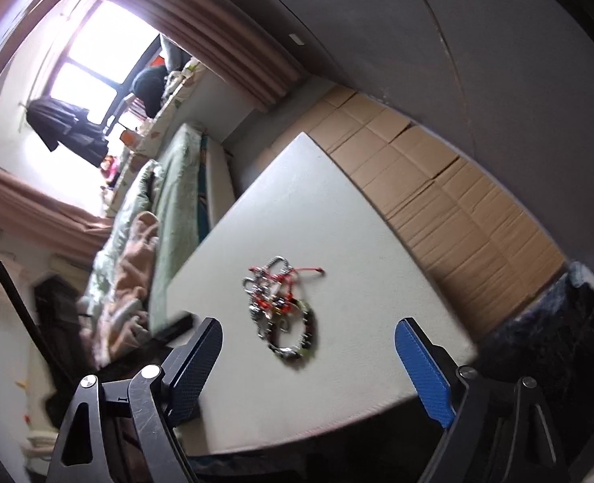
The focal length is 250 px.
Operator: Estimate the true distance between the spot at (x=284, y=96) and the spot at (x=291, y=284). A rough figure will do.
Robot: 1705 mm.
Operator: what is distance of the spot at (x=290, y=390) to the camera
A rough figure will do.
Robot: 203 mm.
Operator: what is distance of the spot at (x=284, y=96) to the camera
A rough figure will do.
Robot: 1562 mm.
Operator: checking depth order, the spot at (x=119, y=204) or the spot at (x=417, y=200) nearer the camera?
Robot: The spot at (x=417, y=200).
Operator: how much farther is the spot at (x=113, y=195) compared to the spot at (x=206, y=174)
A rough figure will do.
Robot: 528 mm.
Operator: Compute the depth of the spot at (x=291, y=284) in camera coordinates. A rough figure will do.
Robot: 256 mm.
